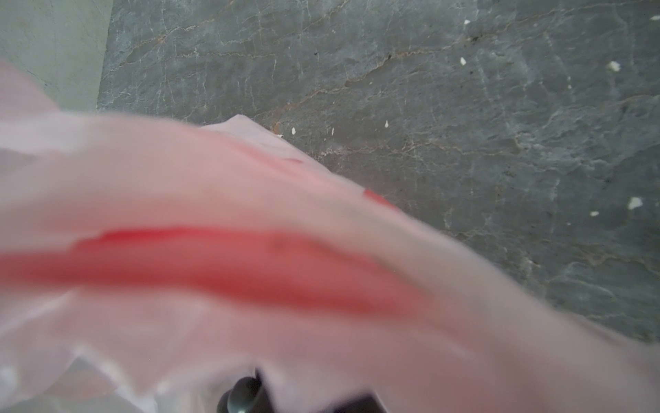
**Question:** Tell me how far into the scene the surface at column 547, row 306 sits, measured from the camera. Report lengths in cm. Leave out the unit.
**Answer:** 12.8

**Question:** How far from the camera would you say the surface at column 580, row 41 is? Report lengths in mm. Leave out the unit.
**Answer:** 131

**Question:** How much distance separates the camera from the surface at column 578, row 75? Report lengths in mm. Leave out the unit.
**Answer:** 130

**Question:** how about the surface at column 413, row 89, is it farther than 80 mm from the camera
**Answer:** yep

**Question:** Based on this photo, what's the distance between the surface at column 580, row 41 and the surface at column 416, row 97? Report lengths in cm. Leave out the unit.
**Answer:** 8.6

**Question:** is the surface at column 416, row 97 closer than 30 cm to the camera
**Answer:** yep

